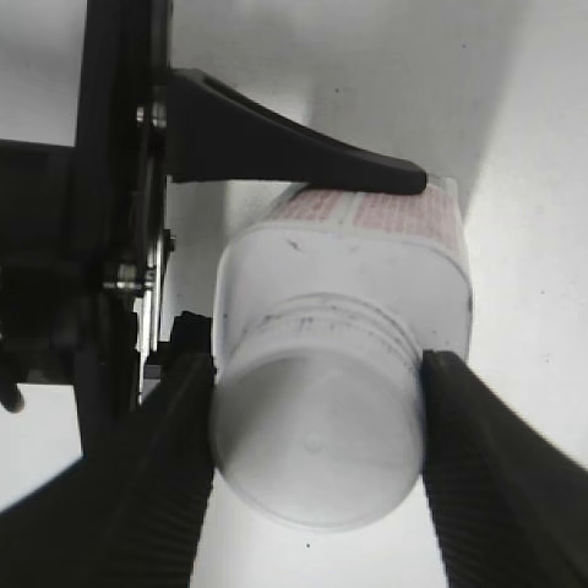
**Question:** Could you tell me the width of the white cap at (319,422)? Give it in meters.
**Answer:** 0.036 m wide.

